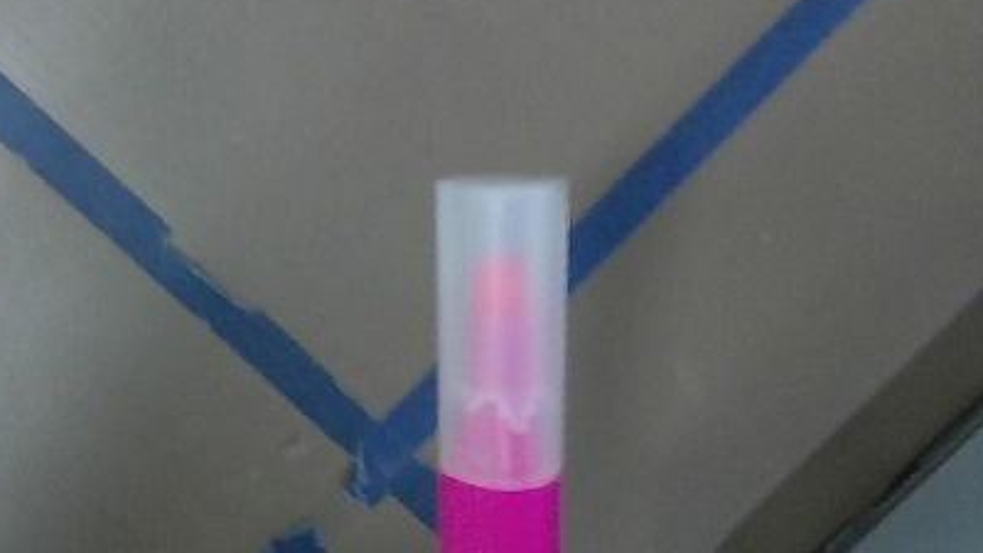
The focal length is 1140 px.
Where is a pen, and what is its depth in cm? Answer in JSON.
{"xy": [497, 224], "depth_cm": 13.9}
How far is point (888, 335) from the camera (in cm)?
23.7
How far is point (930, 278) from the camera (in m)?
0.235
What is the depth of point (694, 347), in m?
0.236
